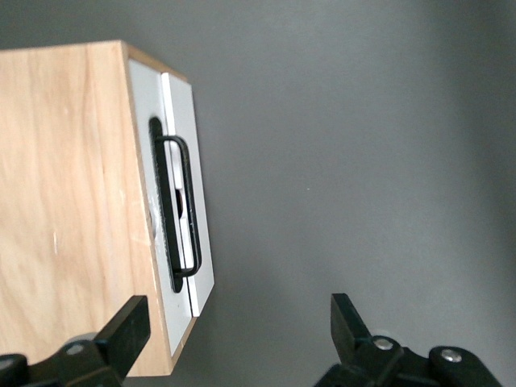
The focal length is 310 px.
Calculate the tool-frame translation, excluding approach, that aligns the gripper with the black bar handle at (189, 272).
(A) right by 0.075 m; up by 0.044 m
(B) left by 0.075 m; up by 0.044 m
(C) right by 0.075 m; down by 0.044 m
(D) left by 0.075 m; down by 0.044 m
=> D
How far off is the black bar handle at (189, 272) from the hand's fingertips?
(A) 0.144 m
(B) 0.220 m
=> B
